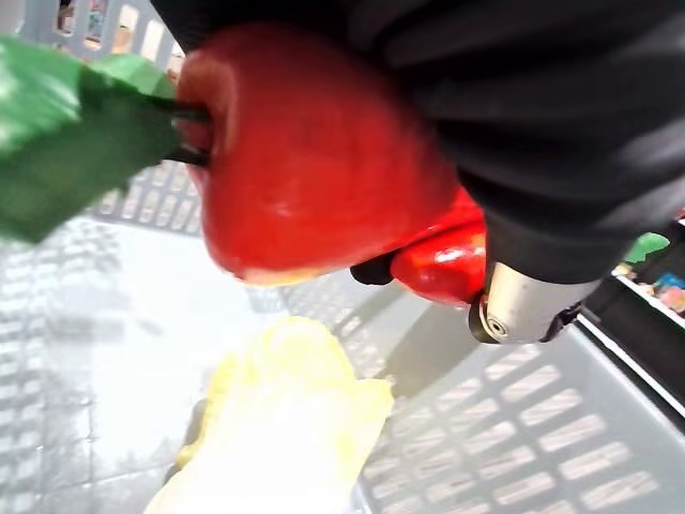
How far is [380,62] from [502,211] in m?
0.041

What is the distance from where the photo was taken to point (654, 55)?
4.2 centimetres

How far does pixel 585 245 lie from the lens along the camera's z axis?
0.069 meters

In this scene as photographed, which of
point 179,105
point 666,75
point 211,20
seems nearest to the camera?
point 666,75

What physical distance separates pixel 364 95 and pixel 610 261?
69mm

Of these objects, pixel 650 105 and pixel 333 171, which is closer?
pixel 650 105

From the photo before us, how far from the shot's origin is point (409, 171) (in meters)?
0.081

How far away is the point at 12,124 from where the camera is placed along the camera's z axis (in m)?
0.046

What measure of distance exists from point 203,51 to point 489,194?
7.0cm

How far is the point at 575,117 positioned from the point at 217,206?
7.3 centimetres

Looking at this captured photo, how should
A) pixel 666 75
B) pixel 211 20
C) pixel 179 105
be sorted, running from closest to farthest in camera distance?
pixel 666 75
pixel 179 105
pixel 211 20

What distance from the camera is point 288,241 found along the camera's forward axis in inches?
3.17

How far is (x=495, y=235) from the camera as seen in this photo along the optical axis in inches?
3.25

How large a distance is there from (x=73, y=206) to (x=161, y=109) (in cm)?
2.4

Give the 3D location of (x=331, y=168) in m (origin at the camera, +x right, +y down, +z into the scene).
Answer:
(-0.005, -0.023, 0.075)

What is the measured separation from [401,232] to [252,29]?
6.0cm

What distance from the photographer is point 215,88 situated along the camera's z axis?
72 millimetres

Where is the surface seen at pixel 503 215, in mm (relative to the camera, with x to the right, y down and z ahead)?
(32, -11, 68)

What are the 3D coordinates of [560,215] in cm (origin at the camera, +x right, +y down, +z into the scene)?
(4.0, -1.0, 6.2)

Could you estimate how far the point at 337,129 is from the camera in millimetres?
73

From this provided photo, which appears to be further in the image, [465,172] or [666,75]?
[465,172]

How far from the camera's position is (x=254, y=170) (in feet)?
0.240

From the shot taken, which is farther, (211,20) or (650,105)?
(211,20)
